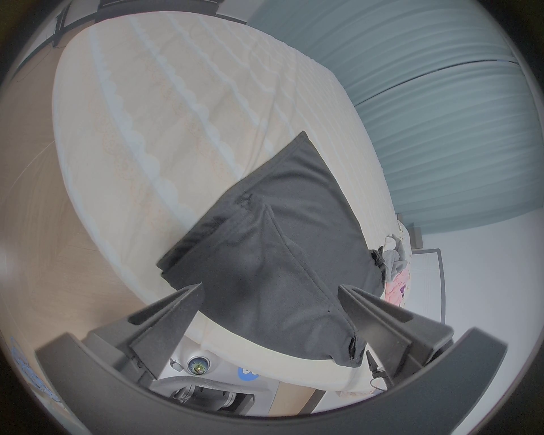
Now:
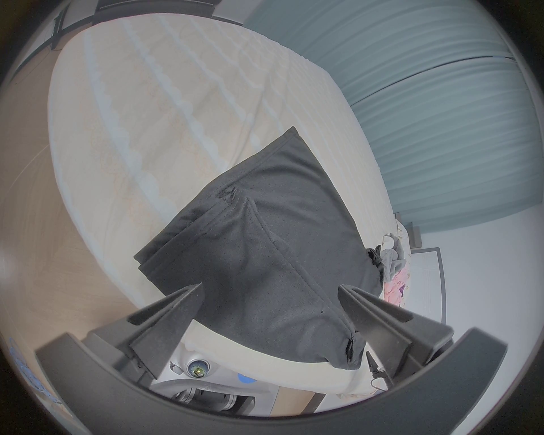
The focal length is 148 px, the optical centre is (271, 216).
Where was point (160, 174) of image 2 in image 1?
[180, 181]
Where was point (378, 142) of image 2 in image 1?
[381, 143]
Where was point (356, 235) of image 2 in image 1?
[361, 237]
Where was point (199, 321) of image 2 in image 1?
[215, 321]
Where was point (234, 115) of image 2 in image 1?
[248, 120]
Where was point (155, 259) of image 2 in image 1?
[178, 266]
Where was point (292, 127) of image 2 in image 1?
[303, 132]
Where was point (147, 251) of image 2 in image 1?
[170, 258]
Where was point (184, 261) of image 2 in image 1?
[206, 266]
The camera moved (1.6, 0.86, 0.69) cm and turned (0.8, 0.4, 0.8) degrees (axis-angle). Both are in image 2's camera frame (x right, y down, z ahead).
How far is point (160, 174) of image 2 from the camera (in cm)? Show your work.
In image 1: (180, 181)
Lens distortion: too large to triangulate
Depth by eye ≈ 11.0 cm
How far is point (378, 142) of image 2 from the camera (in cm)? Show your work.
In image 1: (381, 143)
Lens distortion: too large to triangulate
Depth by eye ≈ 116.2 cm
